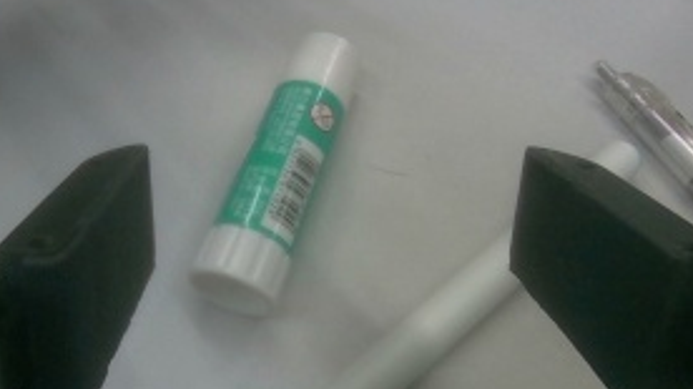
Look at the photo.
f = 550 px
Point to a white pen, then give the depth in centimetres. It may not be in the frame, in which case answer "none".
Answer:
column 430, row 340, 13.5 centimetres
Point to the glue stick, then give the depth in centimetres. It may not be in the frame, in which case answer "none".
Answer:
column 284, row 166, 15.9 centimetres
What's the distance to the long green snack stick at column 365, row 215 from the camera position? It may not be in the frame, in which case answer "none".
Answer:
none
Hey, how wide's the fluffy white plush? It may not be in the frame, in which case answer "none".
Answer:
none
